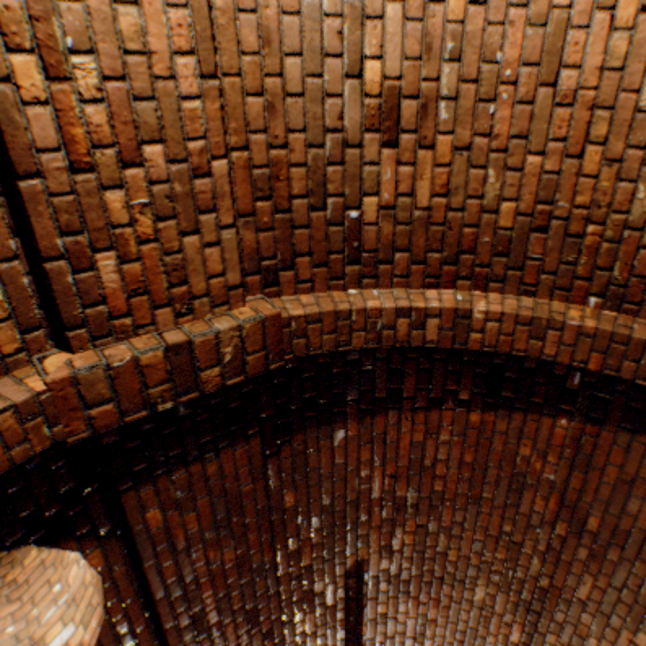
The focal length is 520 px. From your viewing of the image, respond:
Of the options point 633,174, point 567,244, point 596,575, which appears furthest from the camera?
point 596,575

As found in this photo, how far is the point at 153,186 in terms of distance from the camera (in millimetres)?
2326

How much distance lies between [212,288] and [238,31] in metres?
1.13

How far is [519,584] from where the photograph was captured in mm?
3955

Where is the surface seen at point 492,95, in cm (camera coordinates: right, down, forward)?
(83, -110, 251)

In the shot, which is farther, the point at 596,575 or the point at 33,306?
the point at 596,575

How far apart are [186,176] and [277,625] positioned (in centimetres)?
351

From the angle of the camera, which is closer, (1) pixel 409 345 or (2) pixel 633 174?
(2) pixel 633 174

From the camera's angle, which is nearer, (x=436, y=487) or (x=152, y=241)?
(x=152, y=241)

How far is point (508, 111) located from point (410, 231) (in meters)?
0.77

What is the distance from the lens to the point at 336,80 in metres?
2.52

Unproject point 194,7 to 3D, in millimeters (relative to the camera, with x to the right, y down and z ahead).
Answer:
(-473, -1203, 2156)

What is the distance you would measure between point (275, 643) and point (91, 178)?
3788 millimetres

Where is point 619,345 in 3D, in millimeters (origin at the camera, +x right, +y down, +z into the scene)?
(1569, 120, 2569)

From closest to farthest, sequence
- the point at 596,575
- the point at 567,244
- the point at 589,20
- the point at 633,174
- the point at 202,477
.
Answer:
1. the point at 589,20
2. the point at 633,174
3. the point at 567,244
4. the point at 202,477
5. the point at 596,575

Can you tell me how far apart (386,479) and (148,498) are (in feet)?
5.44

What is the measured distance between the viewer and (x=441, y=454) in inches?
142

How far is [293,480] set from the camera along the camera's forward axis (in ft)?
11.9

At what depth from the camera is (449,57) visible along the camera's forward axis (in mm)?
2474

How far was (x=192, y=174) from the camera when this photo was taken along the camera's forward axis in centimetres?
239

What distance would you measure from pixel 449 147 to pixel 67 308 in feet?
6.32

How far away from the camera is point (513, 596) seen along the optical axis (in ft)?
13.3

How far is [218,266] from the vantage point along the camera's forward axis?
103 inches
